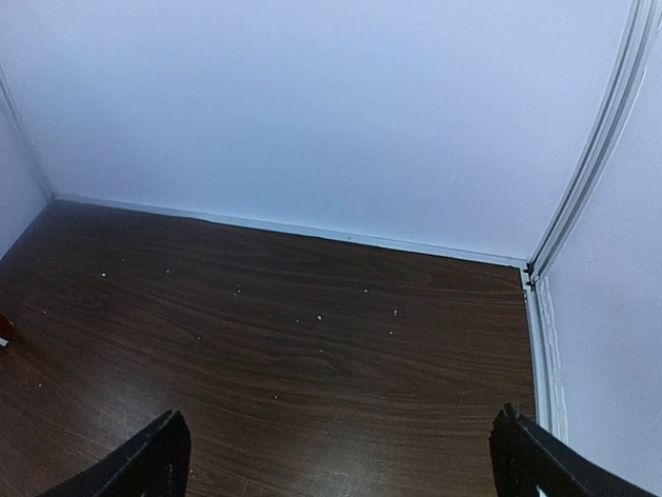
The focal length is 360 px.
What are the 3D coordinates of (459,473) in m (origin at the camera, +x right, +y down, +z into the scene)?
(0.155, 0.274, 0.356)

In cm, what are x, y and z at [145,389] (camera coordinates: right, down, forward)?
(-26.0, 19.7, 43.0)

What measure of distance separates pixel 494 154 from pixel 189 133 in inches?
19.55

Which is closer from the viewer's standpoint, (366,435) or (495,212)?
(366,435)

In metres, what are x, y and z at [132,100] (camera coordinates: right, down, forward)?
(-0.357, -0.263, 0.534)

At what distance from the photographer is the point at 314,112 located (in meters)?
0.498

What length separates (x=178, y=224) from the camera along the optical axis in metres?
0.662

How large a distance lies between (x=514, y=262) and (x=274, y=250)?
0.432 meters

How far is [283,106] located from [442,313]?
39.2 centimetres

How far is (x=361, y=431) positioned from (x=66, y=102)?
31.61 inches

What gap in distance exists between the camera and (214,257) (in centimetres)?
60.1

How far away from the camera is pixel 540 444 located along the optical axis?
0.067m

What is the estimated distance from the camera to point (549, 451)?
0.208ft

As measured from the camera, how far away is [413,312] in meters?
0.523

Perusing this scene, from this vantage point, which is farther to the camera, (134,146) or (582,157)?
(134,146)

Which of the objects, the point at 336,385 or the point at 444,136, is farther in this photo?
the point at 444,136

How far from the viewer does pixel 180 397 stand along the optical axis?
0.426m

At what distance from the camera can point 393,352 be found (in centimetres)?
47.8

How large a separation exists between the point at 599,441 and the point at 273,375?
0.436 m

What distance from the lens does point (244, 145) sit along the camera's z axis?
56.2 cm

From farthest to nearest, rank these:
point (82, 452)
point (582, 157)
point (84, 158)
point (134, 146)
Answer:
1. point (84, 158)
2. point (134, 146)
3. point (582, 157)
4. point (82, 452)

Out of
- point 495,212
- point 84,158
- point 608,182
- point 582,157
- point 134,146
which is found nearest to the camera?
point 608,182

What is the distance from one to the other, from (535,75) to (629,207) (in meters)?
0.215
